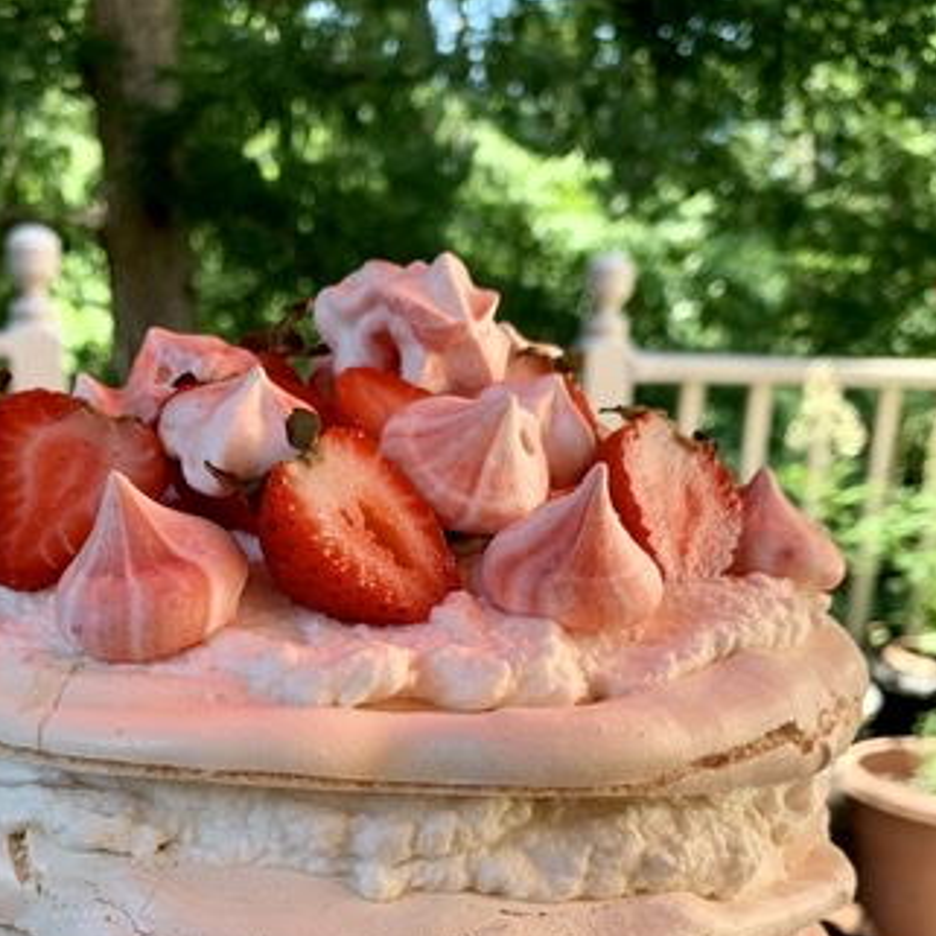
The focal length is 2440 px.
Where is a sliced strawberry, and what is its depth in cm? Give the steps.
Pixel: (354, 535)
Edge pixels: (284, 462), (430, 610)
Size in the image = sqrt((430 - 284)^2 + (610 - 462)^2) = 208 px
Physical size ≈ 3.9 cm
Depth = focal length * physical size / size in the image = 2440 * 3.9 / 208 = 45.8 cm
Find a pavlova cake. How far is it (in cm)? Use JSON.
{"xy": [342, 870], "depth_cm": 44.7}
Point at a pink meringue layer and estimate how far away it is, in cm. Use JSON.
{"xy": [374, 742], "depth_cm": 43.2}
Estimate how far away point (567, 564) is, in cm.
45.5
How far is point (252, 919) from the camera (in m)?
0.443
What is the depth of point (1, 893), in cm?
46.3
